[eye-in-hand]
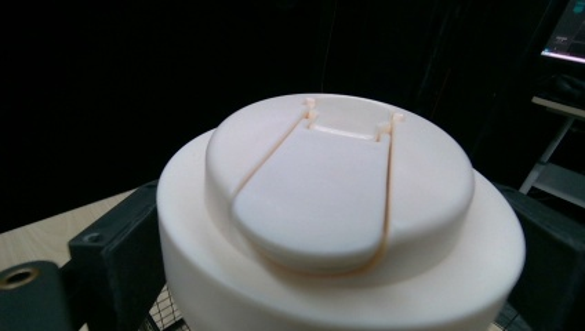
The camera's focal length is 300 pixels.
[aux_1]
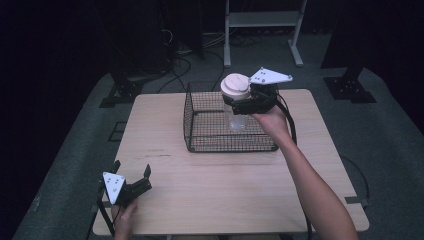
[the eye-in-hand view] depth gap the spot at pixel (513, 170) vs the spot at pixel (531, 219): 5.0 ft
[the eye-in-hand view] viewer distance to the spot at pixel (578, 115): 3.4 ft
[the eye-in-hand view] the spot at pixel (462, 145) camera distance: 4.8 ft
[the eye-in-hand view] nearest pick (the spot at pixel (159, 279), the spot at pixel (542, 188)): the spot at pixel (159, 279)
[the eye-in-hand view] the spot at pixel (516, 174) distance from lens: 5.3 ft
